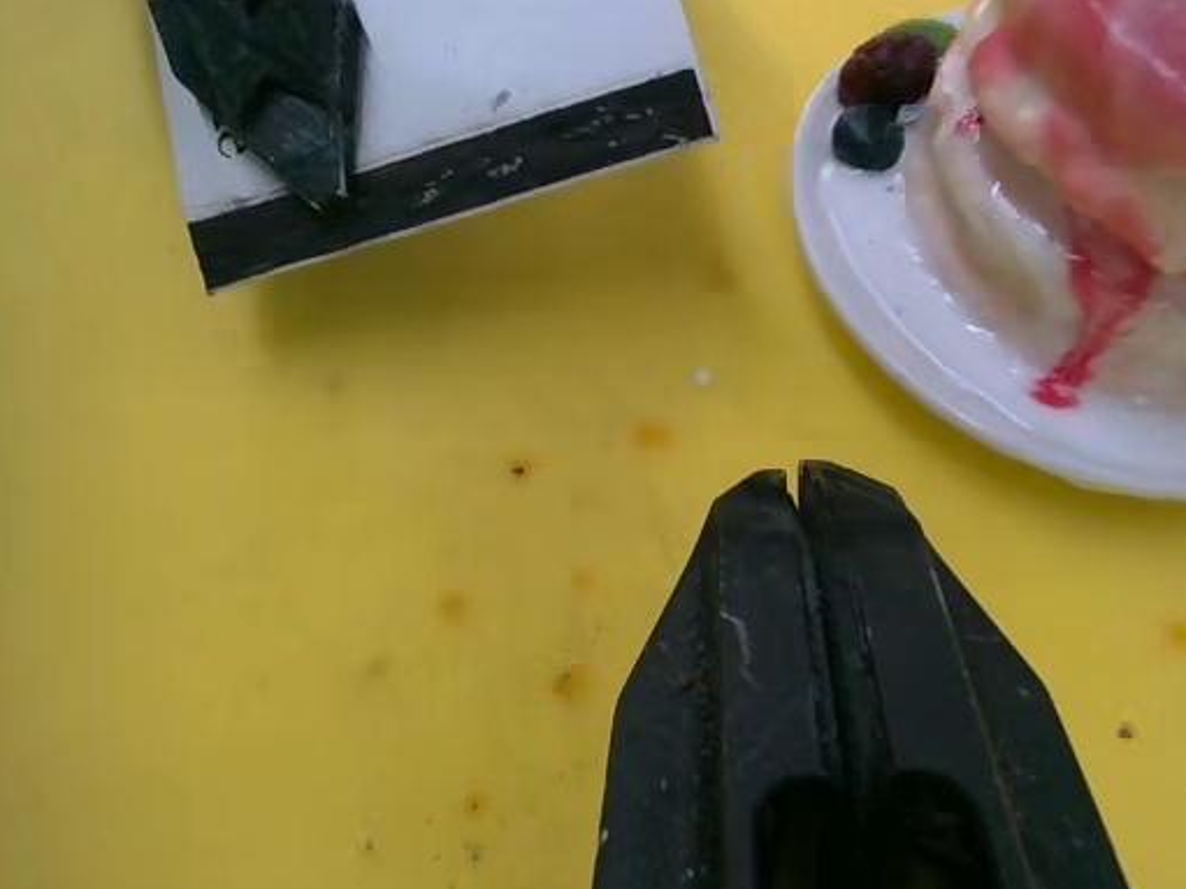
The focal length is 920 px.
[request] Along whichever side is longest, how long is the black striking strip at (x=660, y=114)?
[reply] 8.3 cm
